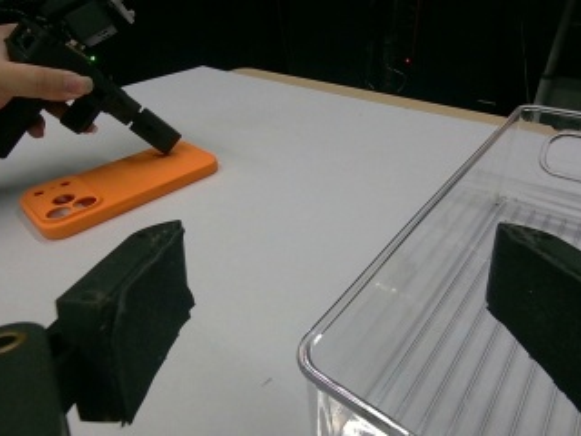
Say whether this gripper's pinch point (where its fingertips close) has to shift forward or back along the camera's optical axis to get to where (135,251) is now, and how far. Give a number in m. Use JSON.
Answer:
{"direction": "back", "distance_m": 0.035}

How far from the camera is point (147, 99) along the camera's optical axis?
55.8cm

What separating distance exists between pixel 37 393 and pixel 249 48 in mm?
1585

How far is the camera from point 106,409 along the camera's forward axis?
6.5 cm

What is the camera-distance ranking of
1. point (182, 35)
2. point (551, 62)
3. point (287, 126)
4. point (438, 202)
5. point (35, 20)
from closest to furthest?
1. point (438, 202)
2. point (35, 20)
3. point (287, 126)
4. point (182, 35)
5. point (551, 62)

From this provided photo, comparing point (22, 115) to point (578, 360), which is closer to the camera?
point (578, 360)

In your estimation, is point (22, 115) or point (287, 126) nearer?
point (22, 115)

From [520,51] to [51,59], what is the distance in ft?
6.10

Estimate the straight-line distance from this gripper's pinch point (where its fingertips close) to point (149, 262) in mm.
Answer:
54

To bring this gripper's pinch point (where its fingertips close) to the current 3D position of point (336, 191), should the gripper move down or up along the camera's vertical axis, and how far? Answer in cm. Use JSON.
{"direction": "up", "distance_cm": 2.8}

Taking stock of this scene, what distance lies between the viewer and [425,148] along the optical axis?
387 millimetres

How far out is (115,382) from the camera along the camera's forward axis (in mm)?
63

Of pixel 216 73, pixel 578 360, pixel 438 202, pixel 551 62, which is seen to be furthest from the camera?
pixel 551 62

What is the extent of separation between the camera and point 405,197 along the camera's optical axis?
0.31m

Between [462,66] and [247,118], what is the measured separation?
171.3 centimetres

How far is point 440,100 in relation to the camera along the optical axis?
197.3 centimetres

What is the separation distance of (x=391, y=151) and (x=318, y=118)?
118 millimetres

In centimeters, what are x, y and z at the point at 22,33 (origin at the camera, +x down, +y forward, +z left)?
(-13.4, 29.1, 19.5)

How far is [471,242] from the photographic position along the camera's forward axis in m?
0.26

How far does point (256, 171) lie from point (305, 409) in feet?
0.76

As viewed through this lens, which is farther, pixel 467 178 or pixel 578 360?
pixel 467 178

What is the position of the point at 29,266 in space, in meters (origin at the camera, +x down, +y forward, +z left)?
(0.032, 0.265, 0.172)

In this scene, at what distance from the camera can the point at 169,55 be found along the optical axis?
123.3 centimetres

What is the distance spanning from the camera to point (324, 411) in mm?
106

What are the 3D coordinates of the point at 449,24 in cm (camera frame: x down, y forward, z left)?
(-89.4, 178.9, -73.5)

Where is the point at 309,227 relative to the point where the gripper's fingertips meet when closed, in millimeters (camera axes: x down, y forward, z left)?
(1, 173, -2)

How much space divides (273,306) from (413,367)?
81 mm
